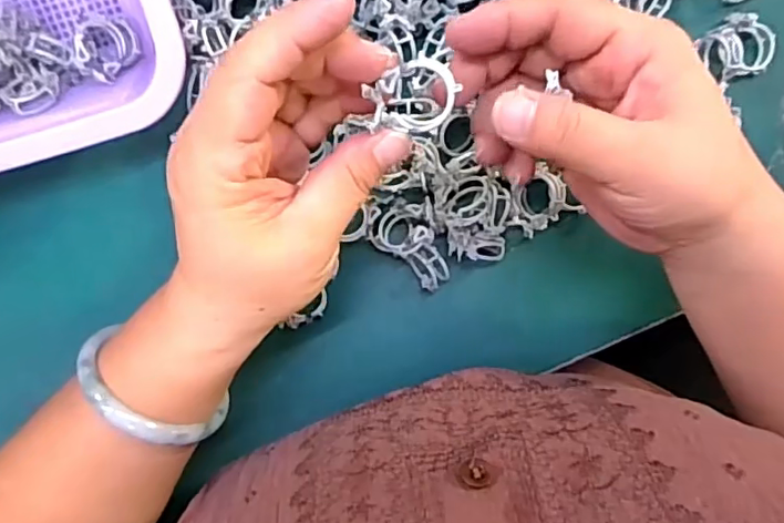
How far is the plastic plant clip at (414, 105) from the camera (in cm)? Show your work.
Opposite edges: (362, 90), (460, 90)
Real size ~ 3.4 cm
Size in the image = 460 - 362 = 98 px
Focal length ~ 620 px
Distance = focal length * real size / size in the image = 620 * 3.4 / 98 = 21.5 cm
